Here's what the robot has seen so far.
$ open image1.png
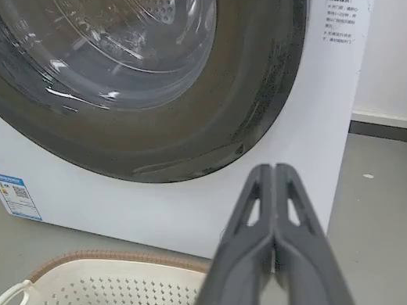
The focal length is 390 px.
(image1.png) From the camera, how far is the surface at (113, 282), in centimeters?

about 58.5 centimetres

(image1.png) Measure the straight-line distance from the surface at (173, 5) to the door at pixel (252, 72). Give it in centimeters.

about 15.2 centimetres

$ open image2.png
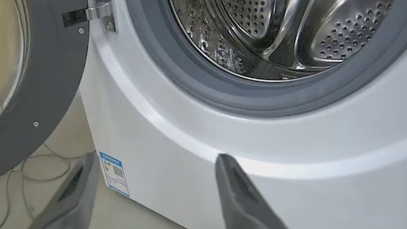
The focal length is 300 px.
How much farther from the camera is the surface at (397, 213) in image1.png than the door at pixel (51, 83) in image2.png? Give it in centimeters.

36.5 centimetres

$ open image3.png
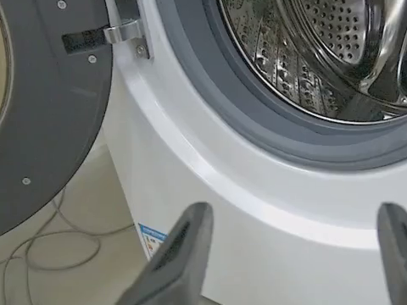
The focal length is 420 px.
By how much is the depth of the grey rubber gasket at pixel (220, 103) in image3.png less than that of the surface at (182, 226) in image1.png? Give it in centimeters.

18.9 centimetres

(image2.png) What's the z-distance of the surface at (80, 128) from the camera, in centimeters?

about 97.3 centimetres

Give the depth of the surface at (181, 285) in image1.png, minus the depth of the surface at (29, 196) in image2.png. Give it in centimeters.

-13.1 centimetres

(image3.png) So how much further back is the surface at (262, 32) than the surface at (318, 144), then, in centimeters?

about 32.6 centimetres

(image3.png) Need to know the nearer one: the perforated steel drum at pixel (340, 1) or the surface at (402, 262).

the surface at (402, 262)

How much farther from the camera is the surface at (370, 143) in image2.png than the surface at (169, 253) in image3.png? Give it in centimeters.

24.7 centimetres

